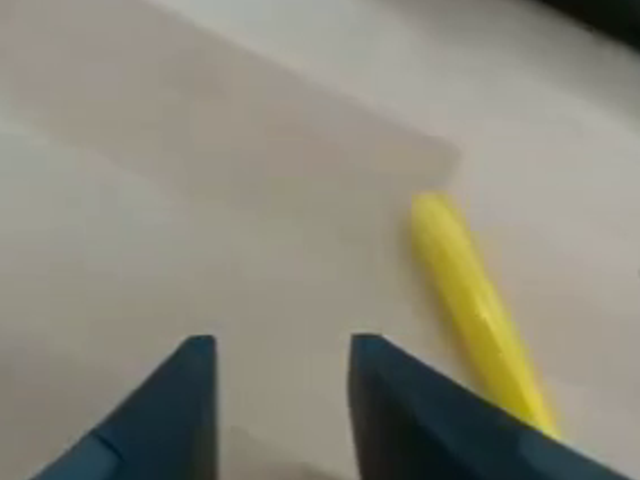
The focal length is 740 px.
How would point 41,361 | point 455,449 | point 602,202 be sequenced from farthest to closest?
point 602,202 → point 41,361 → point 455,449

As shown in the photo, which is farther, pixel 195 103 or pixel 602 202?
pixel 602 202

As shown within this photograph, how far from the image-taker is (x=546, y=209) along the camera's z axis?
0.725ft

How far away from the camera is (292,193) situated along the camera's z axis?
201 mm

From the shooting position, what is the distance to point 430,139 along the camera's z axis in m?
0.217

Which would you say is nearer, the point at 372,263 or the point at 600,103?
the point at 372,263

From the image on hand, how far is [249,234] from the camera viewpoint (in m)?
0.194

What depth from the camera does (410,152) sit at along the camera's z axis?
0.214m

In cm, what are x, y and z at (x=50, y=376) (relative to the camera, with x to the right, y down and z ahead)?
(-6.5, 3.3, 17.0)

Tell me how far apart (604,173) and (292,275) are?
101 mm

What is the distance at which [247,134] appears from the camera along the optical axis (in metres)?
0.202

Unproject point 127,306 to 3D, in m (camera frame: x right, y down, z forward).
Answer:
(-0.048, 0.017, 0.180)

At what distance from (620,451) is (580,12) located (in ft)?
0.428

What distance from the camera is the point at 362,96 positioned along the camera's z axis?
8.47 inches

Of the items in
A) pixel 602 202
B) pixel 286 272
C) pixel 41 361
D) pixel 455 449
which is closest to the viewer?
pixel 455 449

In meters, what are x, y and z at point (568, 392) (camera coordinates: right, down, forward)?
(0.066, 0.041, 0.207)

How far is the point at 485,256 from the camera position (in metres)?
0.211

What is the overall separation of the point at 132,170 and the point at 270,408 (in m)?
0.071

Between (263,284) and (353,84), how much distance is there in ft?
0.214

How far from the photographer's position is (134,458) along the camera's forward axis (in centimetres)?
6.6

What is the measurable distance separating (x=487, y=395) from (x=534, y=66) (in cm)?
10.1

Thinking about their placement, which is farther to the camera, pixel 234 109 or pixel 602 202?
pixel 602 202

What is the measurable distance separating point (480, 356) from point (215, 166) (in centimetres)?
8.4
